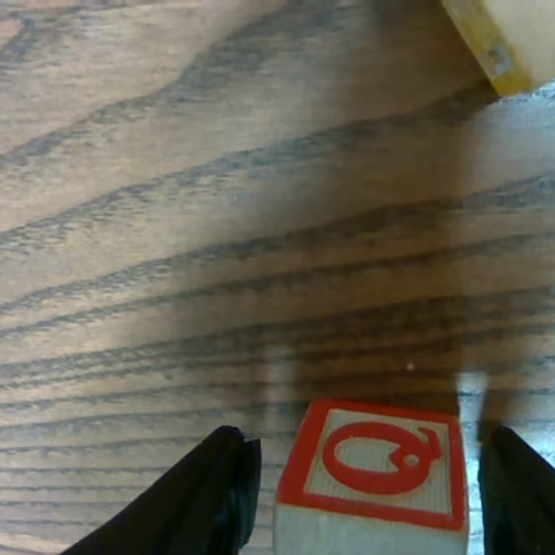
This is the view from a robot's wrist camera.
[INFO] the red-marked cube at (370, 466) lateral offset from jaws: 4 millimetres to the right
